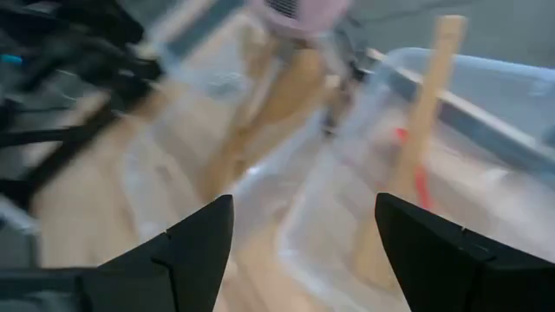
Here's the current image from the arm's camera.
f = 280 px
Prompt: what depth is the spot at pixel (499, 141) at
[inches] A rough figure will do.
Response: 13 inches

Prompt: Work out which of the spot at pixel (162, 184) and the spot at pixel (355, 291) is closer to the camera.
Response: the spot at pixel (355, 291)

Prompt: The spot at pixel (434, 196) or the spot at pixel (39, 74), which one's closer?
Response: the spot at pixel (434, 196)

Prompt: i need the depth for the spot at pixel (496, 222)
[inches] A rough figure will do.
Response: 13 inches

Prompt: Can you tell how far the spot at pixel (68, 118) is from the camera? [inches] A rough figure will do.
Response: 30 inches

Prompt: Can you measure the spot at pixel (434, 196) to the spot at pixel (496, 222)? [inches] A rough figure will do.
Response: 3 inches

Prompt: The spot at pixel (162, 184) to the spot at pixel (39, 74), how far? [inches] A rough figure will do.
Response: 28 inches

